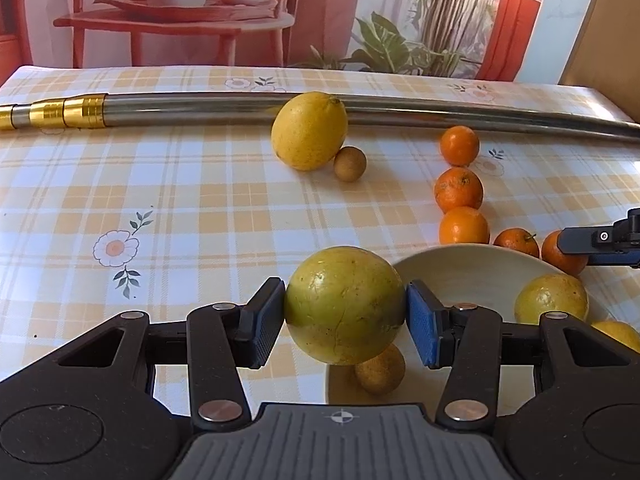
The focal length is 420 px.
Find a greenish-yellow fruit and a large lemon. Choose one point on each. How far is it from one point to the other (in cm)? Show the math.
Greenish-yellow fruit: pixel (345, 300), depth ≈ 12.4 cm
Large lemon: pixel (309, 132), depth ≈ 29.4 cm
Difference across the image ≈ 7.8 cm
Depth difference = 29.4 − 12.4 = 17.0 cm
Total distance = √(difference across the image² + depth difference²) = √(7.8² + 17.0²) = 18.7 cm
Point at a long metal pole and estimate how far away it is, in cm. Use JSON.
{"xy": [91, 109], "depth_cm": 31.2}
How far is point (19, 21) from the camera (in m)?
0.580
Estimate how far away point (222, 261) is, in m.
0.250
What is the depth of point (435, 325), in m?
0.103
